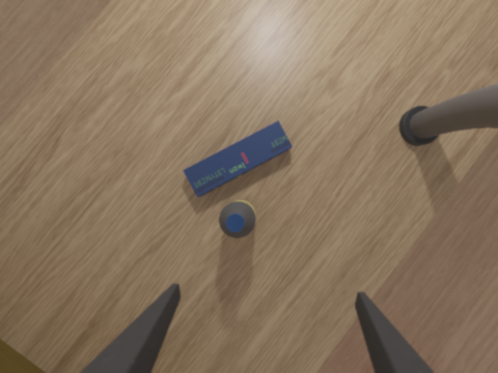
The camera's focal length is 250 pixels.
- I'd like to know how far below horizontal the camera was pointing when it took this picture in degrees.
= 87
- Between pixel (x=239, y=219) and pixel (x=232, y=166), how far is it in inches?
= 6.0
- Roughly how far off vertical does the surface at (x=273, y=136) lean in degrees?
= 90
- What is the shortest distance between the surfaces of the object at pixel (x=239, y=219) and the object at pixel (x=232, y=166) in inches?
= 1.7
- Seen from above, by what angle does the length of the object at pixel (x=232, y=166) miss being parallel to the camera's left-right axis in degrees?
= 28
